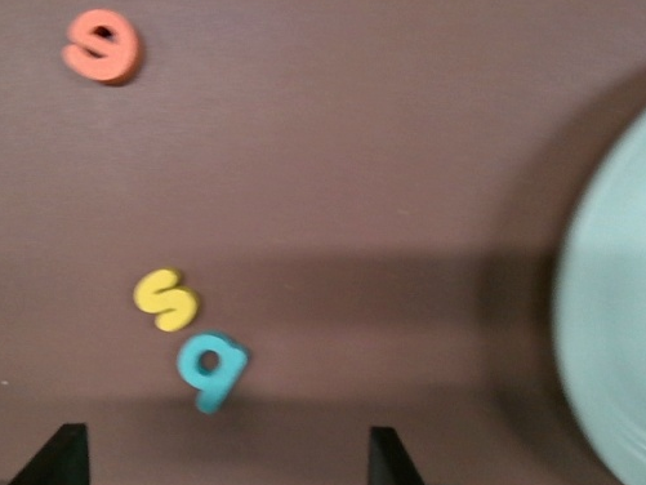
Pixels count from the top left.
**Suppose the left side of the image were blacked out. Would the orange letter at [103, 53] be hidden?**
yes

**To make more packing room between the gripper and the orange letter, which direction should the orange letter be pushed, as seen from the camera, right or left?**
left

